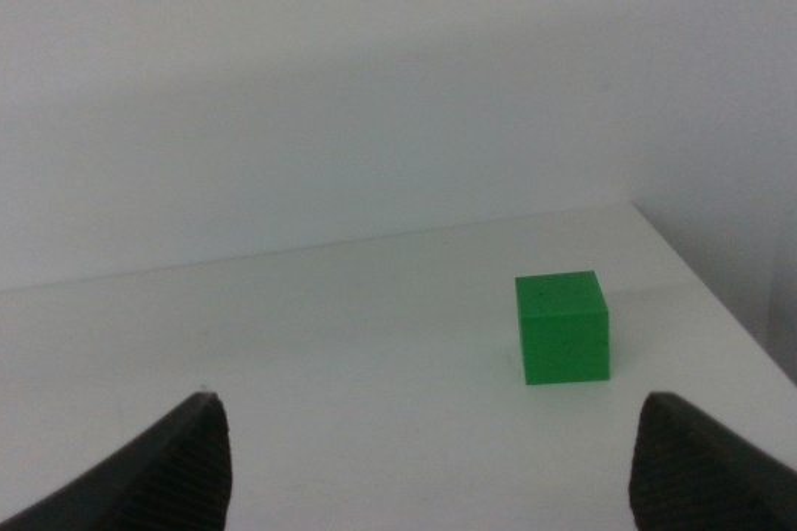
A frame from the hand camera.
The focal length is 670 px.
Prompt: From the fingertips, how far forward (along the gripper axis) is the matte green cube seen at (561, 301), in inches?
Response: 10.3in

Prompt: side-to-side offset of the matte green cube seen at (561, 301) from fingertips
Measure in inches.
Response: 3.5in to the right

